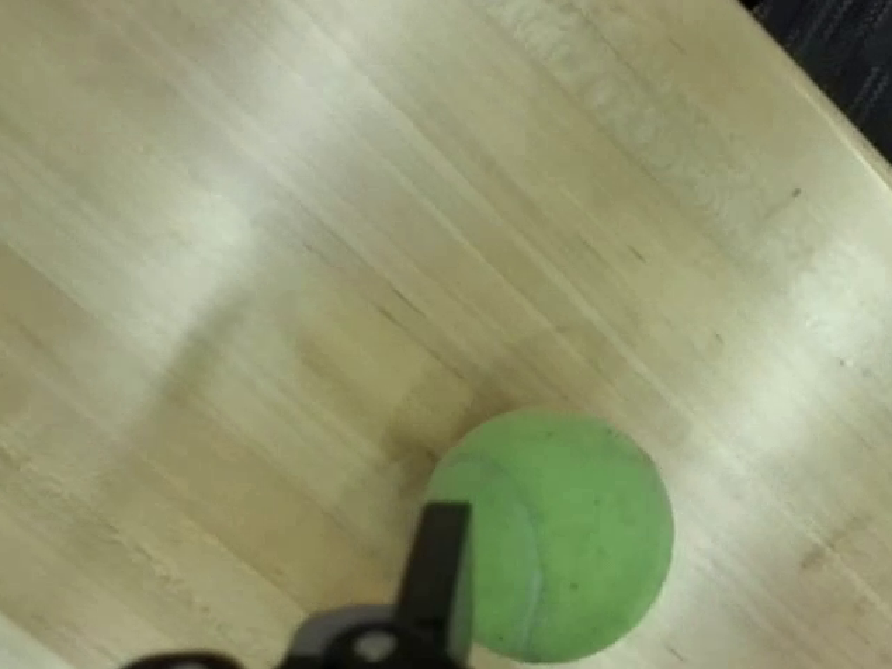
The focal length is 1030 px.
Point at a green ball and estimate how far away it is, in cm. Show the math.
Pixel: (554, 479)
Endpoints: (519, 411), (598, 650)
Size in pixels = sqrt((598 - 519)^2 + (650 - 411)^2) = 252 px
Physical size: about 6.1 cm
Depth = focal length * physical size / size in pixels = 1030 * 6.1 / 252 = 24.9 cm
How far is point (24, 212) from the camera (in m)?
0.263
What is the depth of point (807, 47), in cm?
128.3
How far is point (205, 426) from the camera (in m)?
0.277
